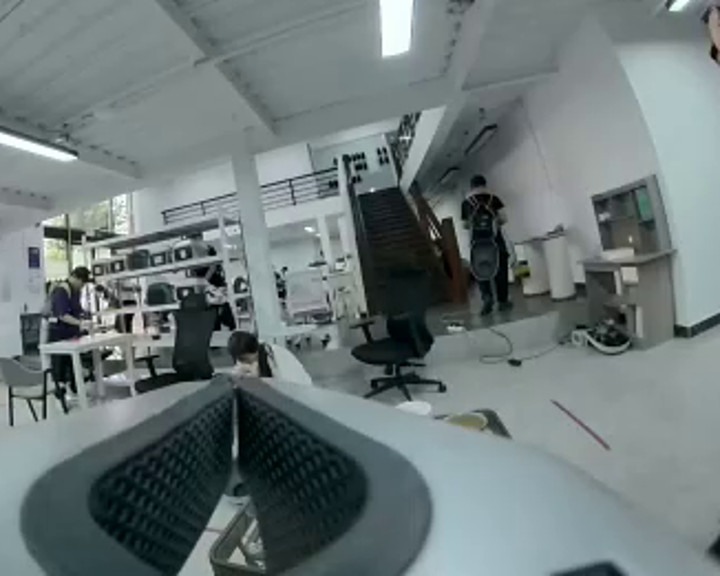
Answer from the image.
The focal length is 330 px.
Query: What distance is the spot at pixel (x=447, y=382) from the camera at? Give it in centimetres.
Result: 310.3 centimetres
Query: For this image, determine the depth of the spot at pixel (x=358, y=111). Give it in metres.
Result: 3.357 metres
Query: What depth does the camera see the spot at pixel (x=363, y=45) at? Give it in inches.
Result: 94.1 inches
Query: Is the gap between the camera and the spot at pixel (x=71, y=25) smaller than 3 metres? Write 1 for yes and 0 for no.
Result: 1
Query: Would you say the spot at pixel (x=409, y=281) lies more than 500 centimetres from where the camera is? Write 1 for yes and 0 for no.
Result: 0
